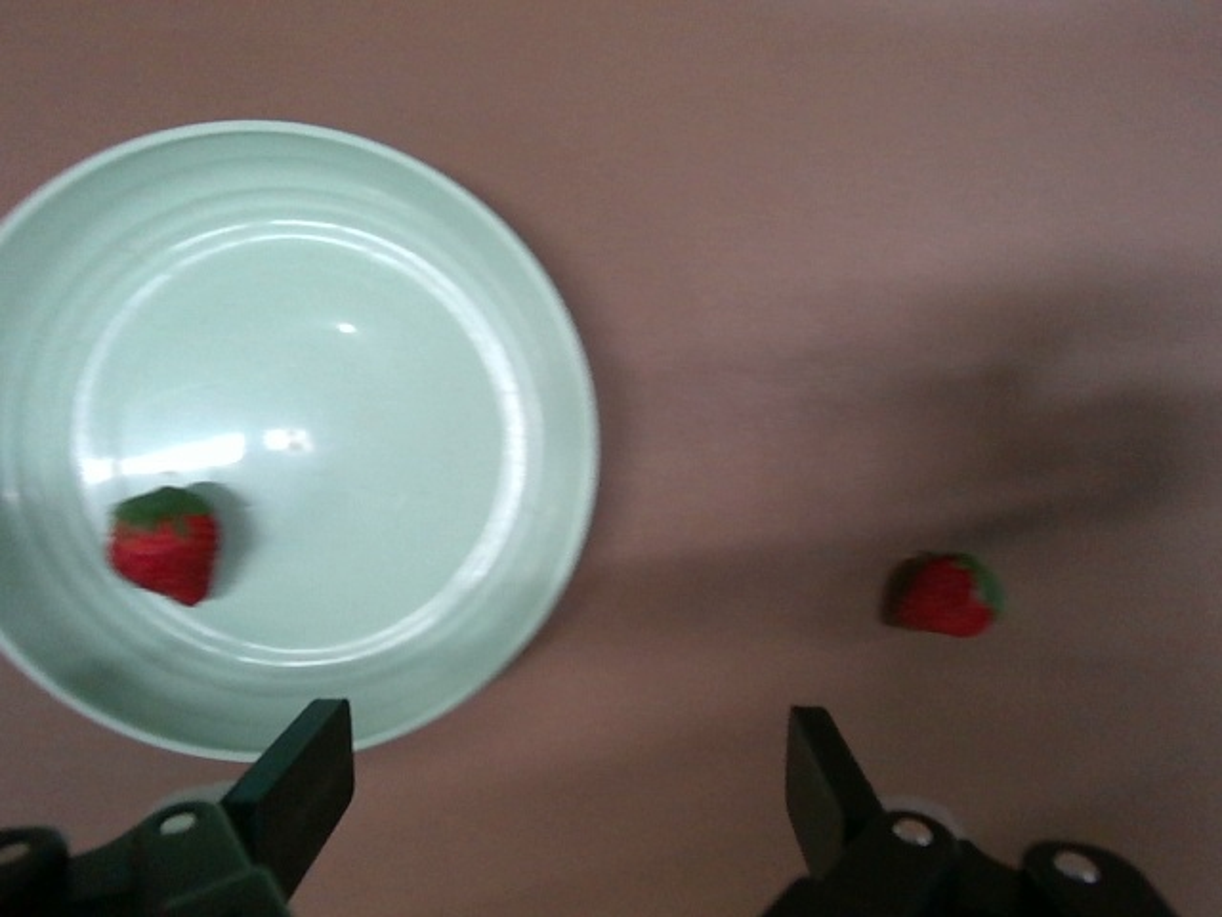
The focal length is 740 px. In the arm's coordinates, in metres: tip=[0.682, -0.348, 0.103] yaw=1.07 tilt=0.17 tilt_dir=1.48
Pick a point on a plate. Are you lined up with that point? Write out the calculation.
Plate: pixel (306, 516)
Spot straight below the gripper: (543, 632)
Error right in the image ≈ -0.080 m
Error up in the image ≈ 0.045 m
Image right, in the arm's axes = (cos(yaw), sin(yaw)) = (cos(1.07), sin(1.07)) = (0.480, 0.877)
Image up, in the arm's axes = (-sin(yaw), cos(yaw)) = (-0.877, 0.480)
Move = error right · image right + error up · image up = -0.080 · (0.480, 0.877) + 0.045 · (-0.877, 0.480) = (-0.078, -0.049) m
Goal = tip + move = (0.682, -0.348) + (-0.078, -0.049) = (0.604, -0.397) m
Length of the move = √((-0.078)² + (-0.049)²) = 0.092 m
Lined up (within 0.02 m)? 0.092 ≥ 0.02, so no
